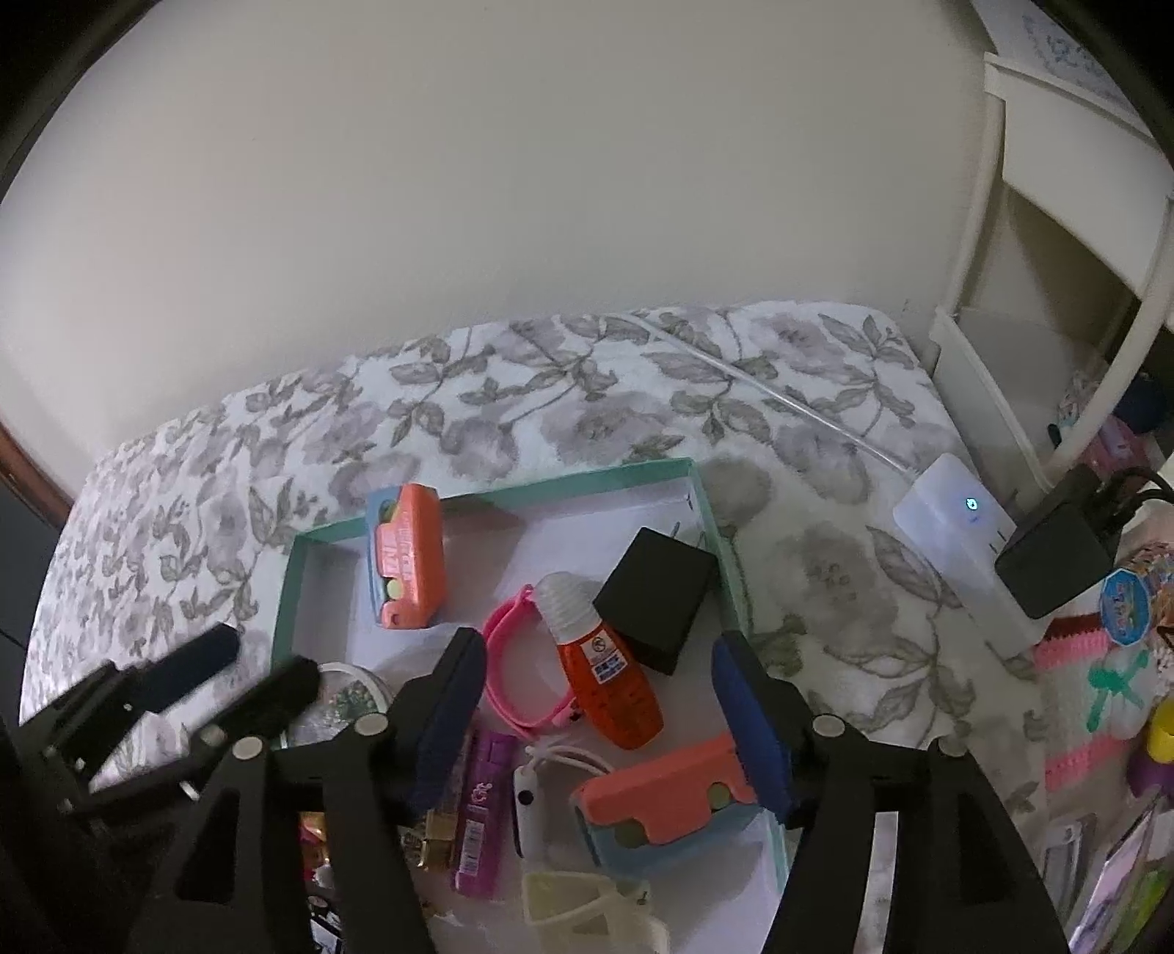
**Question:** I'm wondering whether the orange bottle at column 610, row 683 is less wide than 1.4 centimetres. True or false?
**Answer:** False.

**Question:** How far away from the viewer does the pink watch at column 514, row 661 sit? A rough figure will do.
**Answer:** ~20 centimetres.

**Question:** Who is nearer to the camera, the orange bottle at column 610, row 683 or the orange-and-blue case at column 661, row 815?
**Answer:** The orange-and-blue case.

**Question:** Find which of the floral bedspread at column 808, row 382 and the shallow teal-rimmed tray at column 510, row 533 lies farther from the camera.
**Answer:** The floral bedspread.

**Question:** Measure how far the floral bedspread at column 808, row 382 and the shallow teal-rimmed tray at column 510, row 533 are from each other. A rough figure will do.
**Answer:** ~22 centimetres.

